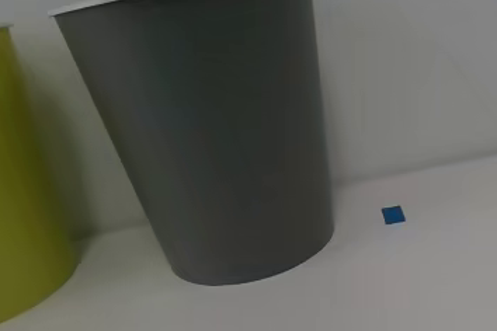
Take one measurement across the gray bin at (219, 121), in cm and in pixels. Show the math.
Real span: about 16.2 cm
Opposite edges: (119, 152), (322, 112)
Span in pixels = sqrt((322 - 119)^2 + (152 - 112)^2) = 207 px
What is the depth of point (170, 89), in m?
0.372
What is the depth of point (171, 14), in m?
0.347
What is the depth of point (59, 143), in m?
0.574
